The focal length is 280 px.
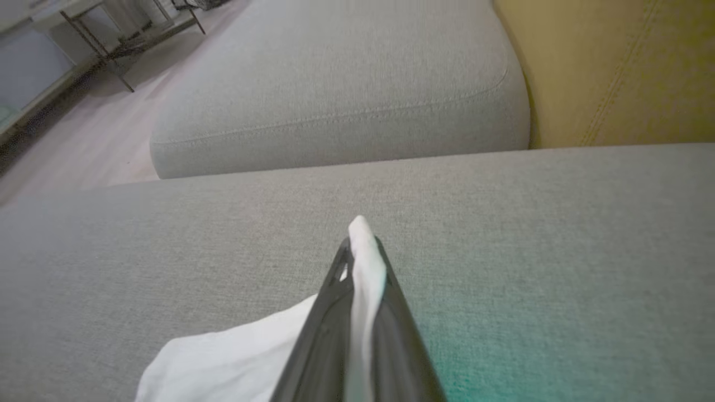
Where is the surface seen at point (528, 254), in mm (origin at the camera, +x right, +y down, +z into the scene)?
(83, 15, 133)

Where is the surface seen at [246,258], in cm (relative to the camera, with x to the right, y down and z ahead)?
(-6.9, 2.2, 17.0)

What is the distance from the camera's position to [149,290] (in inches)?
6.78

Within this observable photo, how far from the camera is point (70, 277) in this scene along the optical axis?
0.658 ft

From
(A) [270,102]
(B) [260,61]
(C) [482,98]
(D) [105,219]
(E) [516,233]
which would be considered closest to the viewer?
(E) [516,233]

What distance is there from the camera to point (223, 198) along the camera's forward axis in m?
0.223

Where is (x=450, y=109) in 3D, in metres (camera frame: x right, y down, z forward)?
(0.102, -0.126, 0.300)

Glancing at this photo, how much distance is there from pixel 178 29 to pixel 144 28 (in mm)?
987

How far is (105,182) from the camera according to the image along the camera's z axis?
104.2 cm

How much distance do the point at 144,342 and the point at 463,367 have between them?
0.166m

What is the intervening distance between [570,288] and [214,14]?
302.6cm

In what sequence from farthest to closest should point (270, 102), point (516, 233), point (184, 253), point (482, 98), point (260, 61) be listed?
point (260, 61) → point (270, 102) → point (482, 98) → point (184, 253) → point (516, 233)

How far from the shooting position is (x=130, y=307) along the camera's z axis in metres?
0.167

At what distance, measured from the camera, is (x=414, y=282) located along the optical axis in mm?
136

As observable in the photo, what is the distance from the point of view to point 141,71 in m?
1.771

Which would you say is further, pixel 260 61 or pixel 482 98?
pixel 260 61

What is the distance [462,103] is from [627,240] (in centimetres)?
22.1

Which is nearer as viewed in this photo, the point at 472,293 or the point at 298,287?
the point at 472,293

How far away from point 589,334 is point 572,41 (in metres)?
0.285

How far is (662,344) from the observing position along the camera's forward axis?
9.8 centimetres

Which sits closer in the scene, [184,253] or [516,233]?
[516,233]

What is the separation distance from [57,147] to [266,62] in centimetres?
182.1

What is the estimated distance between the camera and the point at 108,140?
126.8 cm
